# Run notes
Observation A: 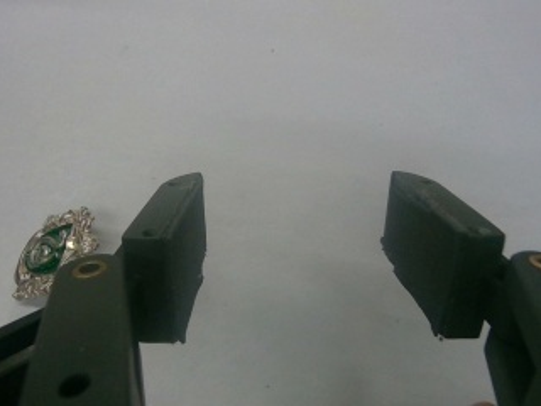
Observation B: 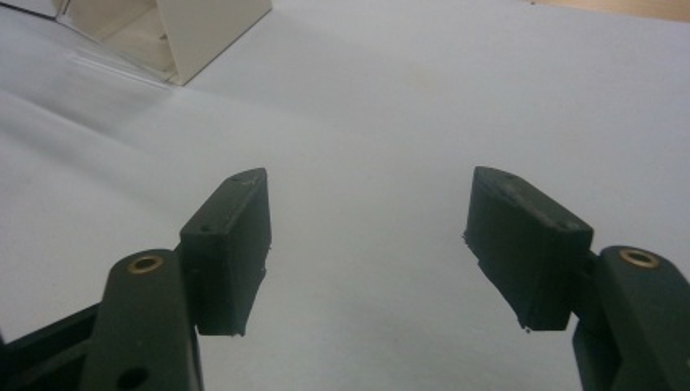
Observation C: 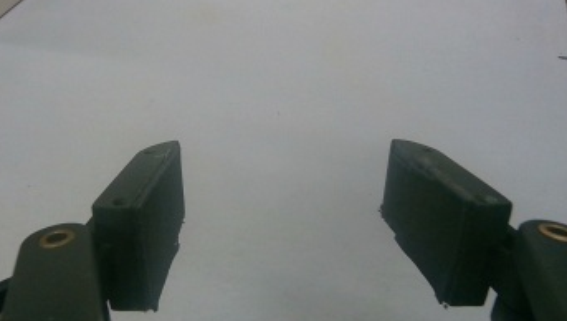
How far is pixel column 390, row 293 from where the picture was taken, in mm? 153 mm
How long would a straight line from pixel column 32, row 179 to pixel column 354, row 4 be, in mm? 254 mm
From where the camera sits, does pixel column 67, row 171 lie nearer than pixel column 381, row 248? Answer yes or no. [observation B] no
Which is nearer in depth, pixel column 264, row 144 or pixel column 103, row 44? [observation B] pixel column 264, row 144
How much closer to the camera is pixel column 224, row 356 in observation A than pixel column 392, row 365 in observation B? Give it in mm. 29 mm
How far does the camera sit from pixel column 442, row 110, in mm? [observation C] 217 mm
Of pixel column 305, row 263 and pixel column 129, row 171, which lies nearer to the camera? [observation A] pixel column 305, row 263
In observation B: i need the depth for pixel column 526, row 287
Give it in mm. 79 mm
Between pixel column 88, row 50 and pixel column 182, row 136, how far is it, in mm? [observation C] 119 mm
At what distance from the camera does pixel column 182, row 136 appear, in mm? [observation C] 205 mm
